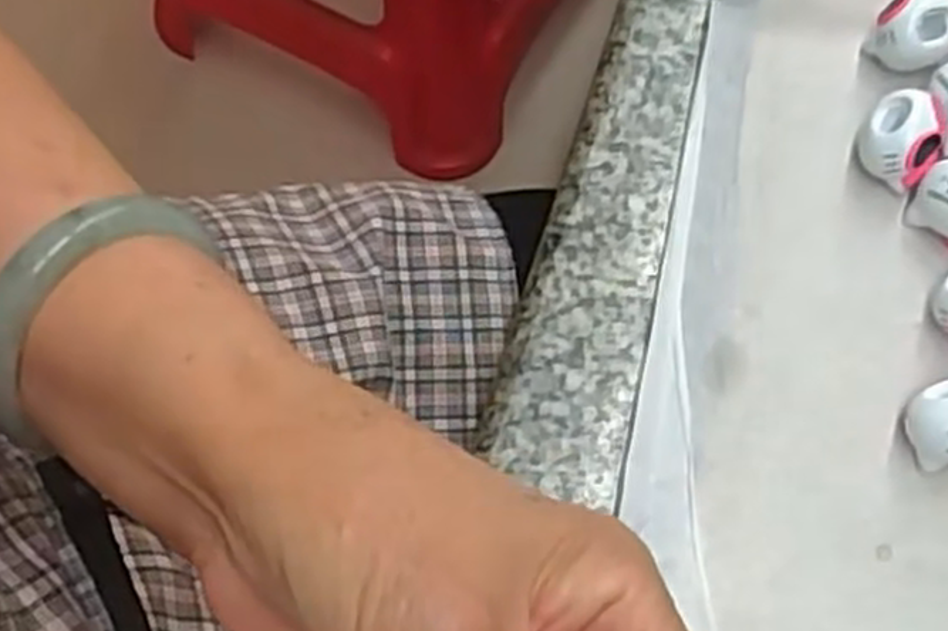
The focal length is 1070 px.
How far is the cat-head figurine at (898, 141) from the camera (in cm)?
31.0
